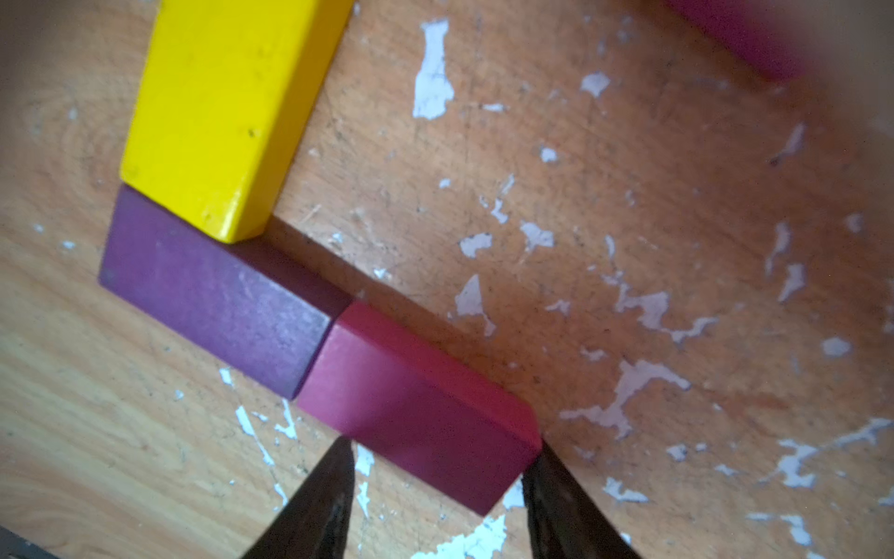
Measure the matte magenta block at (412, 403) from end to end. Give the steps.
Actual size: about 6.0 cm
Edge pixels: (321, 349), (523, 470)
Size in pixels = sqrt((523 - 321)^2 + (470 - 349)^2) = 235 px
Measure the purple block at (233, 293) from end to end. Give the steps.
Actual size: about 5.9 cm
Edge pixels: (112, 220), (319, 346)
Size in pixels = sqrt((319 - 112)^2 + (346 - 220)^2) = 242 px
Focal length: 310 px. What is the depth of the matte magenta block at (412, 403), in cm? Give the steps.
Depth = focal length * actual size / size in pixels = 310 * 6.0 / 235 = 7.9 cm
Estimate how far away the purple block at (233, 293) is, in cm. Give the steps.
Depth = focal length * actual size / size in pixels = 310 * 5.9 / 242 = 7.6 cm
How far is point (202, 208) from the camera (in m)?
0.075
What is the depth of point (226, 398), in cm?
10.8
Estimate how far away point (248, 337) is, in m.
0.081
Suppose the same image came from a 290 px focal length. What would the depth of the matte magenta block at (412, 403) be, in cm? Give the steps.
Depth = focal length * actual size / size in pixels = 290 * 6.0 / 235 = 7.4 cm
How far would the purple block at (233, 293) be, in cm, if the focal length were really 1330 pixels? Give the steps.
Depth = focal length * actual size / size in pixels = 1330 * 5.9 / 242 = 32.4 cm
